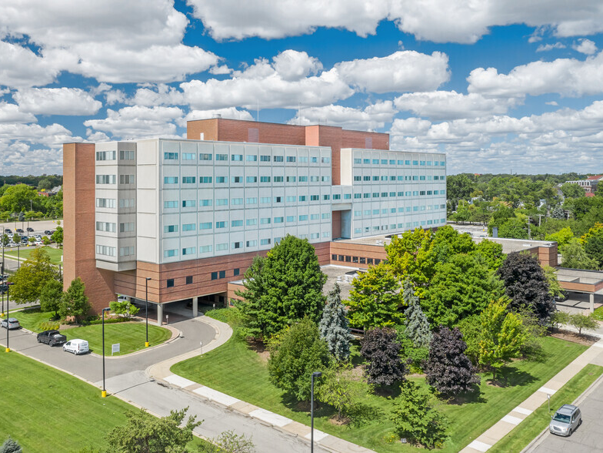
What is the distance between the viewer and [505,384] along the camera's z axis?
148 feet

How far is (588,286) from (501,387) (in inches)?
1314

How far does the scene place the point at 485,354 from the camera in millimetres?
43165

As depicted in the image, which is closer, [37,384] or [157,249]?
[37,384]

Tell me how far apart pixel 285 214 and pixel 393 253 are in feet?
73.9

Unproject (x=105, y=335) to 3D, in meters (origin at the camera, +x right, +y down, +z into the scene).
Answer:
(-22.31, 12.40, 56.73)

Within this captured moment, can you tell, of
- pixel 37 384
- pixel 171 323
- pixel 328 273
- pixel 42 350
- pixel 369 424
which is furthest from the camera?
pixel 328 273

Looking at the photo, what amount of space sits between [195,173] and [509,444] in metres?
45.8

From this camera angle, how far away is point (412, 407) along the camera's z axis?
33.5 meters

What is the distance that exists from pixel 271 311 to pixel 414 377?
1489 centimetres

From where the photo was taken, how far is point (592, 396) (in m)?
42.7

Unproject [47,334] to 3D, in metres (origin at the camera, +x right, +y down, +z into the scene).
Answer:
(-28.13, 11.95, 55.06)

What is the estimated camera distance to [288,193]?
75807 mm

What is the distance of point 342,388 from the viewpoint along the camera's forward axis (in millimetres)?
36602

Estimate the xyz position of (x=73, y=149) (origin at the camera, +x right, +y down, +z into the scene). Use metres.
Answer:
(-28.67, -9.63, 62.56)

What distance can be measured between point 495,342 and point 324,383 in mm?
16714

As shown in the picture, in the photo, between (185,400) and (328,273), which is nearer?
(185,400)

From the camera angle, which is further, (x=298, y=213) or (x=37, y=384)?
(x=298, y=213)

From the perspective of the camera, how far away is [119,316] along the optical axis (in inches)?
2518

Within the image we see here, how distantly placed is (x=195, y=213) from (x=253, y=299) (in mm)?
17238

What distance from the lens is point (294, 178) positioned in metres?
76.7

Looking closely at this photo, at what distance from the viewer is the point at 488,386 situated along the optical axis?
44.6 meters

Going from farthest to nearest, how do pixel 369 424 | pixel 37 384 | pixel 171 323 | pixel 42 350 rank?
pixel 171 323
pixel 42 350
pixel 37 384
pixel 369 424
